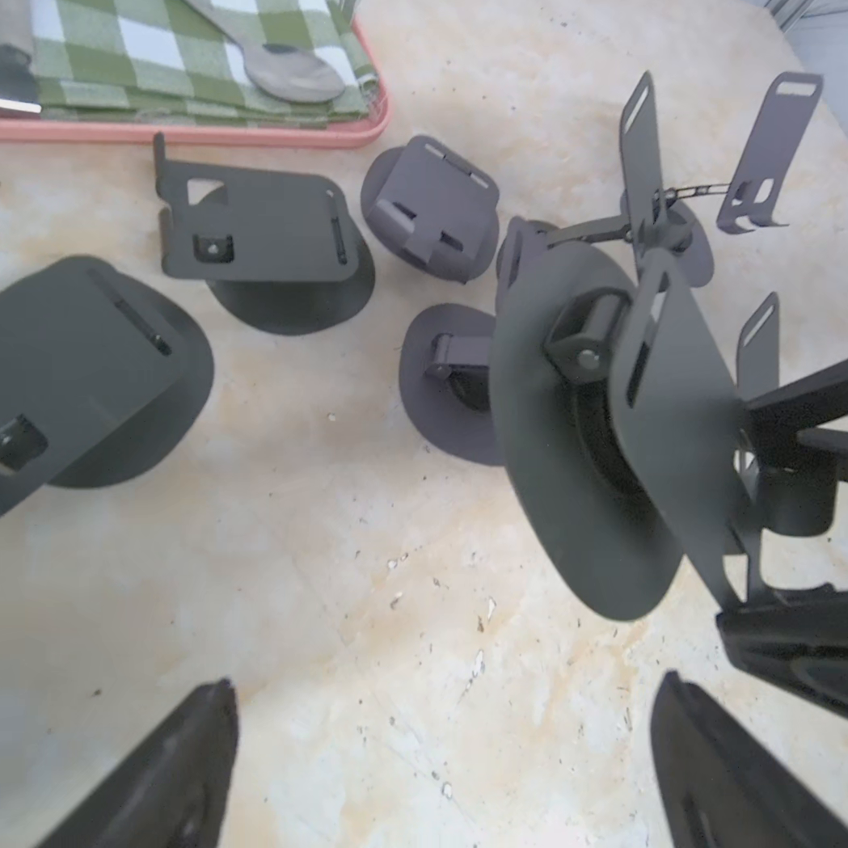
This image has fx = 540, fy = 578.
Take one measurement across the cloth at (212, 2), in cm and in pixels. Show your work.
Actual size ≈ 17.2 cm
Edges: (30, 2), (356, 2)
Size in the image = 356 − 30 = 326 px
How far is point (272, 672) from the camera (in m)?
0.191
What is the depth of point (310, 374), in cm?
24.0
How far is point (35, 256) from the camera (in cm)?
21.1
